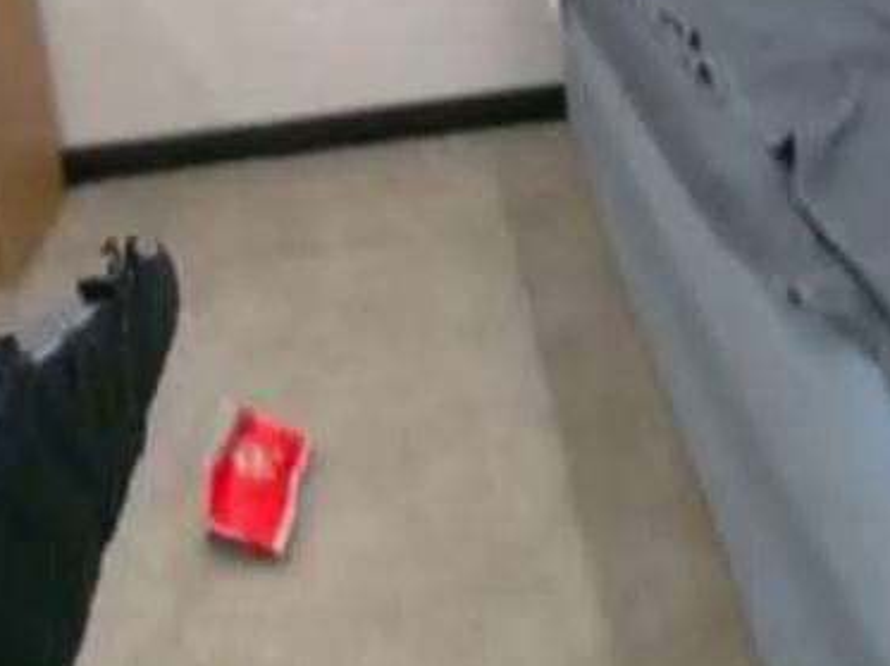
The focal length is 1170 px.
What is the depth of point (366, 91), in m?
1.908
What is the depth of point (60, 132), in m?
1.827
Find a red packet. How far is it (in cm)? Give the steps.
Location: (258, 483)
Endpoints: (209, 473), (300, 494)
Span in pixels = √((300 − 209)² + (494 − 473)²) = 93 px
Real span ≈ 8.9 cm
Distance = focal length × real span ÷ span in pixels = 1170 × 8.9 ÷ 93 = 112.0 cm
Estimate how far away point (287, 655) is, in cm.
97.3
